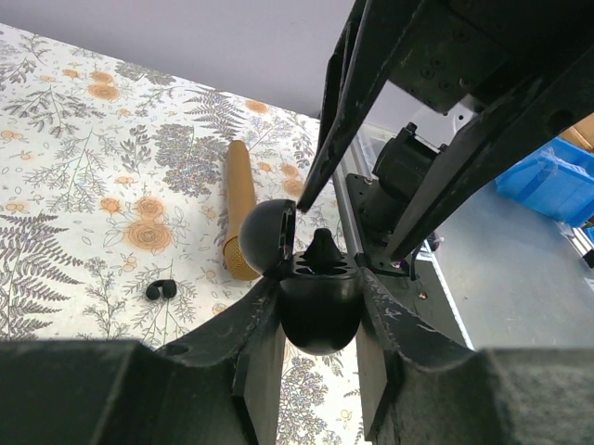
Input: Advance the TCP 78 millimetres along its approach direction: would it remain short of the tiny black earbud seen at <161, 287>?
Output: Yes.
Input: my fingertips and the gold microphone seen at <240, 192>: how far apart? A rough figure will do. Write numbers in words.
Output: Three hundred forty-three millimetres.
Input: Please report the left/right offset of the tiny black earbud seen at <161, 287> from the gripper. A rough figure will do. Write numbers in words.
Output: One hundred fifty-two millimetres to the left.
